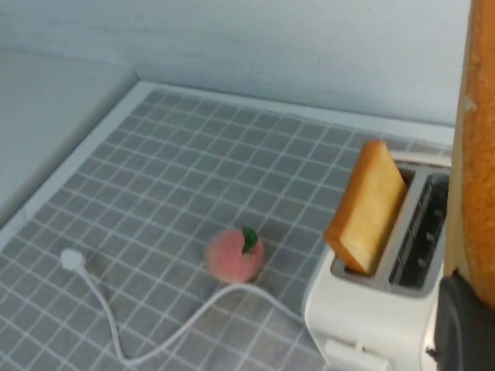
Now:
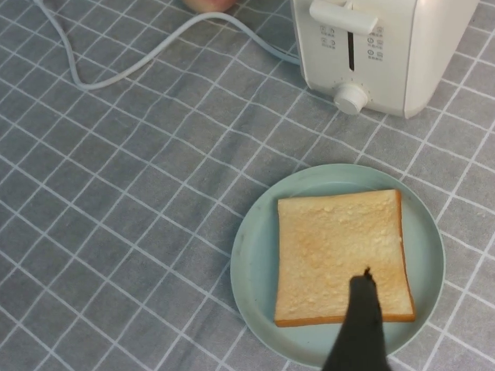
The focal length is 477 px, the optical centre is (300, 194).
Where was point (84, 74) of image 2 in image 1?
[125, 346]
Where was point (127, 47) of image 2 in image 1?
[164, 316]
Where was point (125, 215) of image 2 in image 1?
out of view
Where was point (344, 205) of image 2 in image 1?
out of view
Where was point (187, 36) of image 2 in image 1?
[217, 301]
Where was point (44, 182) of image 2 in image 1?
out of view
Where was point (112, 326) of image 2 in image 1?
out of view
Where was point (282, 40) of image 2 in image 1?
hidden
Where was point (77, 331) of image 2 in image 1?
out of view
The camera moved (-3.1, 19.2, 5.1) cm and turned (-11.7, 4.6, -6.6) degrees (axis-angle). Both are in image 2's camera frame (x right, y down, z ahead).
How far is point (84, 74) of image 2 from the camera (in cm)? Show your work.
In image 1: (125, 346)
Lens distortion: small
Without the rotation = (125, 346) rotated by (11.7, -4.6, 6.6) degrees = (77, 225)
Parallax in y = 225 − 74 = 151 px
Pixels from centre = 225 − 194 = 31 px
Depth = (focal length × move down − pixels from centre × move ahead) ÷ parallax = (477 × 19.2 − 31 × 5.1) ÷ 151 = (9158.4 − 158.1) ÷ 151 = 9000.3 ÷ 151 = 59.6 cm
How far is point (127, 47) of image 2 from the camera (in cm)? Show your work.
In image 1: (164, 316)
Lens distortion: small
Without the rotation = (164, 316) rotated by (11.7, -4.6, 6.6) degrees = (118, 200)
Parallax in y = 200 − 47 = 153 px
Pixels from centre = 200 − 194 = 6 px
Depth = (focal length × move down − pixels from centre × move ahead) ÷ parallax = (477 × 19.2 − 6 × 5.1) ÷ 153 = (9158.4 − 30.6) ÷ 153 = 9127.8 ÷ 153 = 59.7 cm
